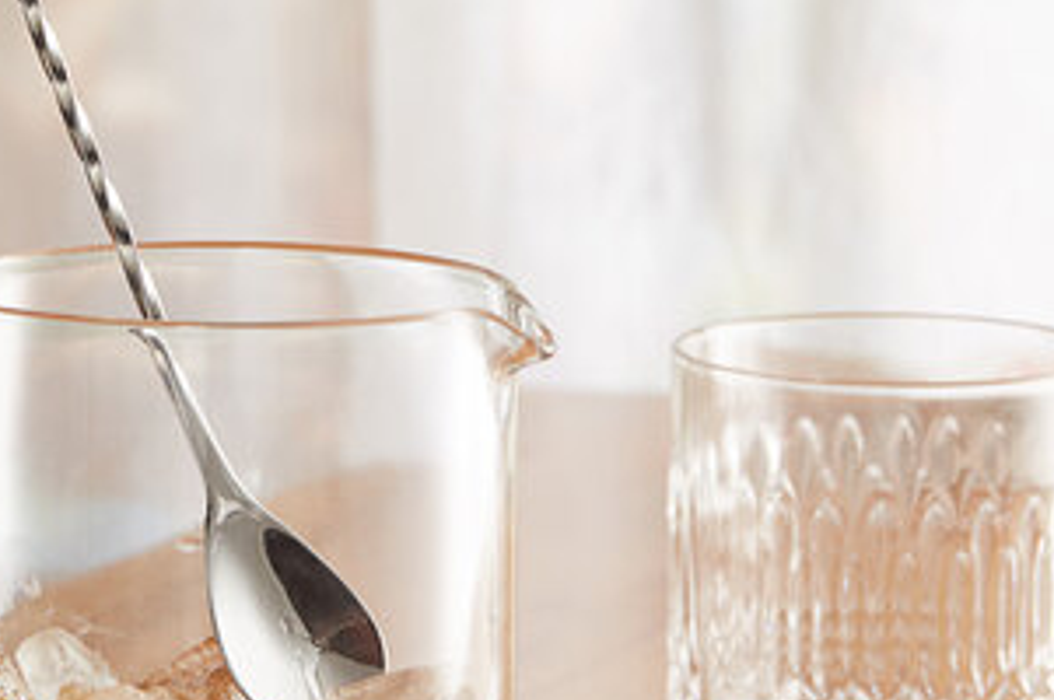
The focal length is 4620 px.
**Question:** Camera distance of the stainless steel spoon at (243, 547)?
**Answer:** 0.702 metres

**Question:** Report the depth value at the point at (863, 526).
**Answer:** 0.755 metres

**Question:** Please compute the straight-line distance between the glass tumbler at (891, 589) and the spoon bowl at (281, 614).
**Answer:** 0.114 metres

